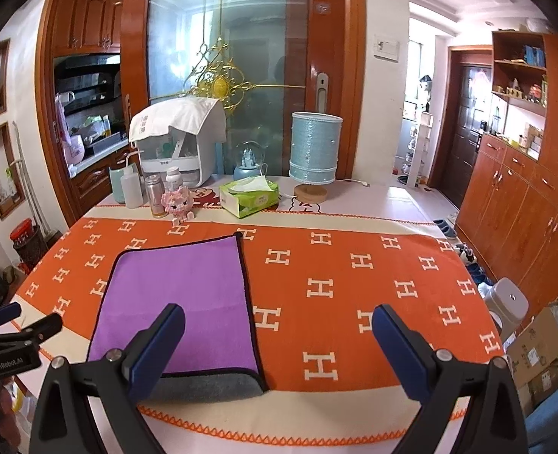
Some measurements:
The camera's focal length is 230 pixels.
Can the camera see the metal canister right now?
yep

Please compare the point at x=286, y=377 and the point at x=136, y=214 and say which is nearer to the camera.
The point at x=286, y=377 is nearer.

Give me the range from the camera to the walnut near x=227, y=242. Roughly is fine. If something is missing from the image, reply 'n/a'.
n/a

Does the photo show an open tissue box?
yep

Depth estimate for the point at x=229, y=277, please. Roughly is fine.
About 16 inches.

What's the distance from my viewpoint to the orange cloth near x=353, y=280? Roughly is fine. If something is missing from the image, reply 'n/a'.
I'd estimate 16 inches.

